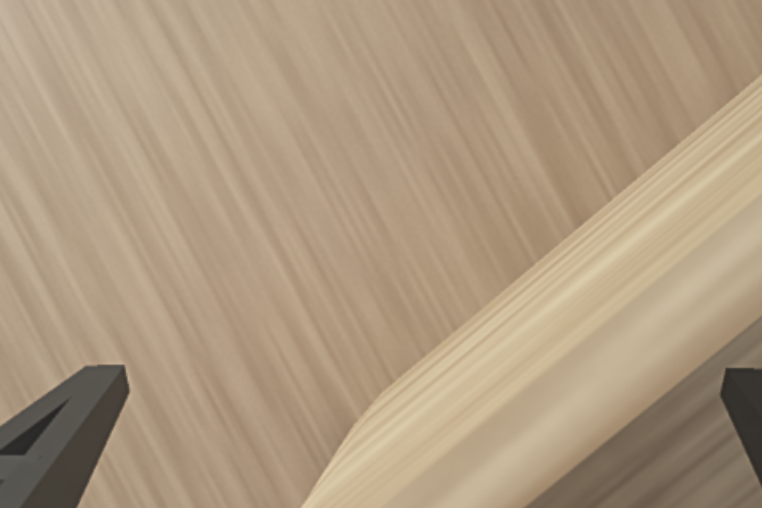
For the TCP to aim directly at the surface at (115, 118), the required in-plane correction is 5 cm left and 2 cm up.
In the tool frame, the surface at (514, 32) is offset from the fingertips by 1 cm right, 3 cm up and 4 cm forward.
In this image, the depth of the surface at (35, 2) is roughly 12 cm.
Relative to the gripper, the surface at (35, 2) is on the left.
